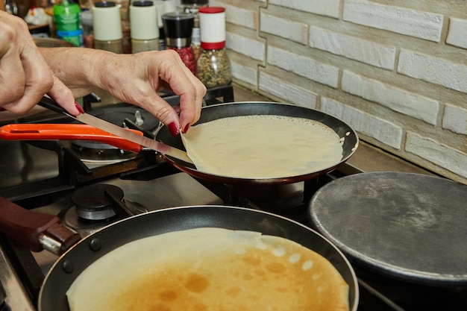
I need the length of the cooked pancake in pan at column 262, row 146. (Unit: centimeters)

18.6 centimeters.

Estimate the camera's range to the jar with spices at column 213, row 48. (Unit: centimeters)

120.6 centimeters.

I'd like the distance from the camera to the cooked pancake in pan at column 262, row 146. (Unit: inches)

37.3 inches.

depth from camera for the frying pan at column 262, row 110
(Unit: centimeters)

104.1 centimeters.

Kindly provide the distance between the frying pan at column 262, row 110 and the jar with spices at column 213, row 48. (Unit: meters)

0.206 meters.

